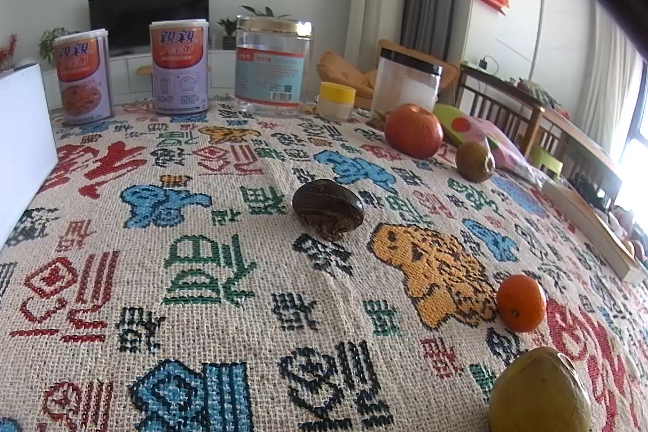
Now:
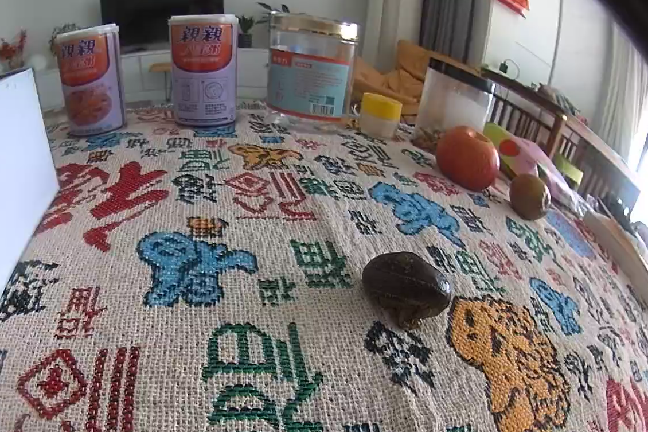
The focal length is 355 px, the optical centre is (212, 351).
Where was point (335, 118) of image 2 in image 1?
[293, 104]
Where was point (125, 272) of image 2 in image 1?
[110, 210]
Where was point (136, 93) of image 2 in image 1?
[124, 94]
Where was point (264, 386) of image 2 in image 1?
[210, 270]
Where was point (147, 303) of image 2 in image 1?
[126, 226]
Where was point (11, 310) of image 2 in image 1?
[20, 238]
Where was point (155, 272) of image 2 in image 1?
[133, 208]
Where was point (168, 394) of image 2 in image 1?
[138, 276]
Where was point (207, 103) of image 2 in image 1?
[182, 94]
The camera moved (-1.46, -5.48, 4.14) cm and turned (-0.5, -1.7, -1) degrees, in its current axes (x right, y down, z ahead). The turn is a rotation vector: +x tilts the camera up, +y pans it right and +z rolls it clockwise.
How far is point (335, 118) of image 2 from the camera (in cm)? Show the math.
In image 1: (293, 104)
Lens distortion: too large to triangulate
Estimated depth ≈ 28.4 cm
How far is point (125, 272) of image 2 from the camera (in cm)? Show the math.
In image 1: (110, 210)
Lens distortion: too large to triangulate
Estimated depth ≈ 16.8 cm
